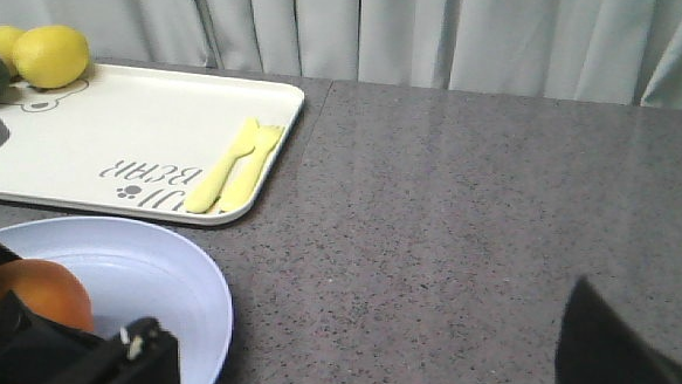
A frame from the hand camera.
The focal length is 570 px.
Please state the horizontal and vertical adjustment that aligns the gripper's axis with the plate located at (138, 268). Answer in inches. left: 6.0 inches, down: 4.5 inches
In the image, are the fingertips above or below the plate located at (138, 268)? below
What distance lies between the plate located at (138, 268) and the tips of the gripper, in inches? ~12.6 inches
